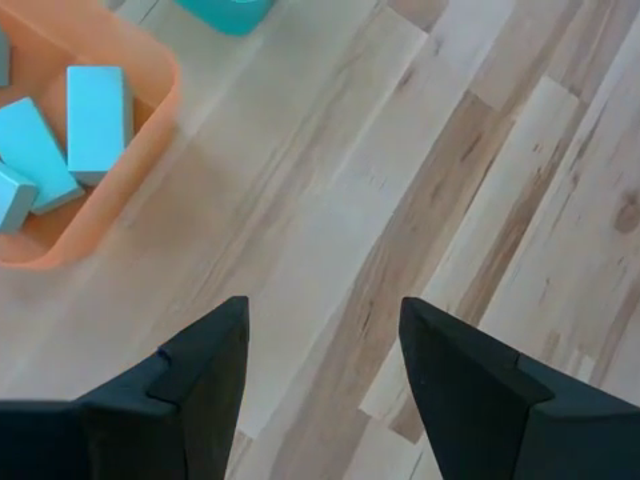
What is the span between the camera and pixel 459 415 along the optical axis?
7.8 centimetres

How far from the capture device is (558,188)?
320 mm

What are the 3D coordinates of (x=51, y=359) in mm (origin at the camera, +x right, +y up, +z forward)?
(-151, -67, 232)

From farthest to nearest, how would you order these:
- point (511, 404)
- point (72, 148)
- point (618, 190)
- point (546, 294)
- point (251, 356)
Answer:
point (618, 190) → point (546, 294) → point (251, 356) → point (72, 148) → point (511, 404)

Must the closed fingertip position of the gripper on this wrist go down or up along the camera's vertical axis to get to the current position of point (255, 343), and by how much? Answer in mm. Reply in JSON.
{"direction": "down", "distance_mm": 42}

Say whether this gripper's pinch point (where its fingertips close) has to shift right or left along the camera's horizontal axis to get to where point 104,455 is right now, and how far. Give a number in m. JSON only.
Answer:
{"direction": "left", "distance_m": 0.022}

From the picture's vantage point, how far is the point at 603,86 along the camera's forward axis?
0.34 meters

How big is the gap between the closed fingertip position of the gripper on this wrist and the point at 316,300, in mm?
161

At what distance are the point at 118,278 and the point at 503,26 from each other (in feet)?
1.07

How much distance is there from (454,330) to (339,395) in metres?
0.19

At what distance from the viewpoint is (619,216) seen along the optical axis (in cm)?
32.7

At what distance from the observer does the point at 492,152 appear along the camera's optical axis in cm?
31.3

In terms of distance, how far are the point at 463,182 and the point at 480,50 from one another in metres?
0.10

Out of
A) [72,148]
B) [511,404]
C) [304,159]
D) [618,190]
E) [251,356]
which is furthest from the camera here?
[618,190]

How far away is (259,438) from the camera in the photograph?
0.25m

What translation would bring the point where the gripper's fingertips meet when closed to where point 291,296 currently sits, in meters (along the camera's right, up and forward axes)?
(-0.021, -0.015, 0.157)

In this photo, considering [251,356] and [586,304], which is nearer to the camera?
[251,356]

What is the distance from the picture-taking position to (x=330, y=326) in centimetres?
26.9

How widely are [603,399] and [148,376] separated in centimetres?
6.6

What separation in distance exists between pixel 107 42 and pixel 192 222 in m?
0.11

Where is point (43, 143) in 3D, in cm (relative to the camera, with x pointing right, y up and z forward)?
(-15.4, 5.4, 23.1)

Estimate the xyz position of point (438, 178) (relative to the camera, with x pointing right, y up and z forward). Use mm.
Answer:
(80, 42, 300)

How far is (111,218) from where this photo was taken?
0.25 m

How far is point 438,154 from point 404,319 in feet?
0.72

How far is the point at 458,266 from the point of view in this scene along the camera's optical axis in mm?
294

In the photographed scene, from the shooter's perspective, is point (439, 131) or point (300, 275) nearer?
point (300, 275)

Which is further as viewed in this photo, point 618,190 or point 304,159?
point 618,190
